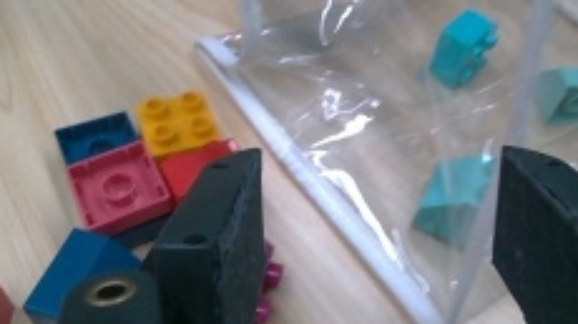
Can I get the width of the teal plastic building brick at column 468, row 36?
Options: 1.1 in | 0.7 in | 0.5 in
1.1 in
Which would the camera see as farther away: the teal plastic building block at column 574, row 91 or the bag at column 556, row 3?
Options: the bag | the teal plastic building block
the teal plastic building block
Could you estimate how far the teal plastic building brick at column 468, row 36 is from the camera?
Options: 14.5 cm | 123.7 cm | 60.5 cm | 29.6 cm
29.6 cm
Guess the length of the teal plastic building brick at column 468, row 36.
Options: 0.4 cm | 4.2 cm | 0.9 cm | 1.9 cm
4.2 cm
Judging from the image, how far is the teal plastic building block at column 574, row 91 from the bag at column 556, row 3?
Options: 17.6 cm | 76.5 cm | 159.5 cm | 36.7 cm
17.6 cm
